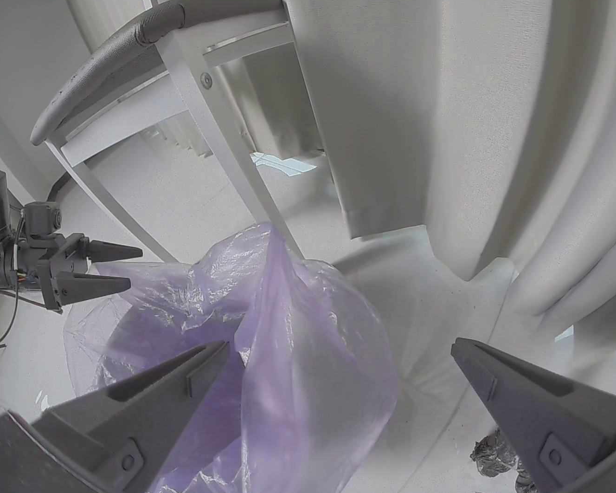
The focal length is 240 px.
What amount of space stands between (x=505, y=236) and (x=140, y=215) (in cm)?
110.7

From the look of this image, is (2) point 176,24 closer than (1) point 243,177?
Yes

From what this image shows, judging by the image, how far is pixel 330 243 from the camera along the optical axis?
504 millimetres

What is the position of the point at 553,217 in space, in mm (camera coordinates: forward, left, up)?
(207, -305, 30)

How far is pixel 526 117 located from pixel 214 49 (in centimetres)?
57.8

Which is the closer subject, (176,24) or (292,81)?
(176,24)

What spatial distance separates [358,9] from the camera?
0.17 metres

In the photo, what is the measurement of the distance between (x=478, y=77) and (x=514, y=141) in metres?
0.07

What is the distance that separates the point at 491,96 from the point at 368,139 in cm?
16.9

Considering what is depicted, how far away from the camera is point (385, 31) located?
182 millimetres

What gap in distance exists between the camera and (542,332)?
243 mm

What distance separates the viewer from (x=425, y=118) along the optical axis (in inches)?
10.08

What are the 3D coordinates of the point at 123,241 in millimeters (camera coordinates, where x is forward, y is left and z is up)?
(784, 687, 5)

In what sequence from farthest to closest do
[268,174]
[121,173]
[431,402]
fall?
[121,173]
[268,174]
[431,402]

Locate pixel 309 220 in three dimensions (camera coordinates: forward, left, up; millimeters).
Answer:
(552, -2, 59)

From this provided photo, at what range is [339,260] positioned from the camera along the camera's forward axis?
475mm

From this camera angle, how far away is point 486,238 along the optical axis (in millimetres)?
247

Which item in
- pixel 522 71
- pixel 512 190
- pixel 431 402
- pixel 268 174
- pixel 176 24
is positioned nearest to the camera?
pixel 522 71

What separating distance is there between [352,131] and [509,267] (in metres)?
0.37

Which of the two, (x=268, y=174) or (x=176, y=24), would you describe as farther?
(x=268, y=174)

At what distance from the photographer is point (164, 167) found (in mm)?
1039

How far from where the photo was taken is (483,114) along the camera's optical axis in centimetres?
16.5

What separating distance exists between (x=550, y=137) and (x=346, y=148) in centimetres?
24.6
